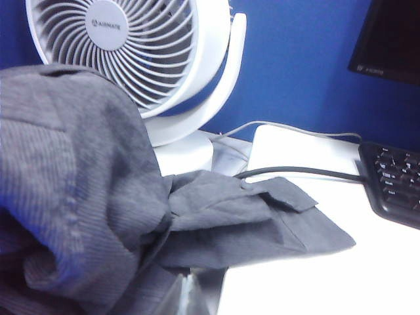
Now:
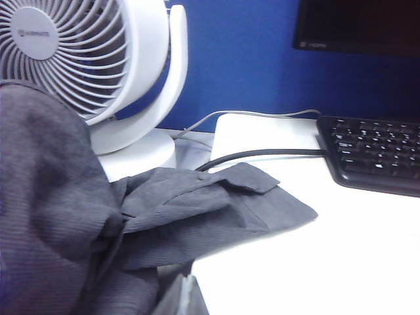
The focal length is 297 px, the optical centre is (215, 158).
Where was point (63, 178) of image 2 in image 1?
[127, 169]
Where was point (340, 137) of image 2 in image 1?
[383, 167]
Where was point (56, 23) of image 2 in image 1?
[129, 18]
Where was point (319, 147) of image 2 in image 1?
[358, 173]
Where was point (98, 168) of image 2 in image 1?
[155, 163]
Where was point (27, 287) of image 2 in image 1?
[93, 271]
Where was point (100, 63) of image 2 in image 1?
[161, 61]
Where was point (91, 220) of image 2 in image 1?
[150, 214]
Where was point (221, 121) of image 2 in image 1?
[260, 131]
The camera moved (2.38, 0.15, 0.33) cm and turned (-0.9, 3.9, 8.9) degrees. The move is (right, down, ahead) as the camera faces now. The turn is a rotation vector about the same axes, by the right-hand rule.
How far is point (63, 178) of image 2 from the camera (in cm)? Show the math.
In image 1: (127, 169)
Lens distortion: small
Corrected for the turn = (127, 169) rotated by (0.9, -3.9, -8.9) degrees = (107, 180)
Disparity in x = 107 - 63 = 44 px
Pixels from centre = 107 - 215 = -108 px
Depth = (focal length · move right - pixels from centre · move ahead) / disparity = (297 · 2.38 - (-108) · 0.33) / 44 = (706.86 - (-35.64)) / 44 = 742.5 / 44 = 16.9 cm
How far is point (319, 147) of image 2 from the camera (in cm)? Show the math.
In image 1: (358, 173)
Lens distortion: small
Corrected for the turn = (358, 173) rotated by (0.9, -3.9, -8.9) degrees = (334, 148)
Disparity in x = 334 - 319 = 15 px
Pixels from centre = 334 - 215 = 119 px
Depth = (focal length · move right - pixels from centre · move ahead) / disparity = (297 · 2.38 - 119 · 0.33) / 15 = (706.86 - 39.27) / 15 = 667.59 / 15 = 44.5 cm
